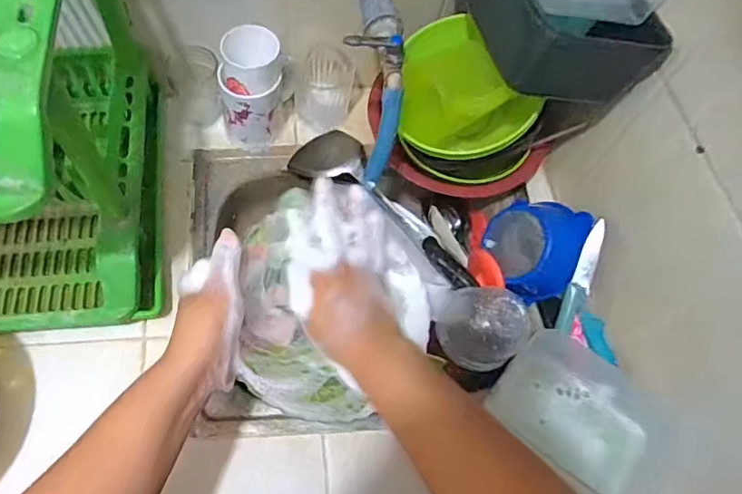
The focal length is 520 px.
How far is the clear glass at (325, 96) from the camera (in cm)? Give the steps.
Opposite edges: (325, 43), (308, 138)
Actual size ≈ 13.7 cm
Size in the image = √((325 - 308)² + (138 - 43)²) = 97 px
Distance from the camera = focal length · actual size / size in the image = 520 · 13.7 / 97 = 73.4 cm
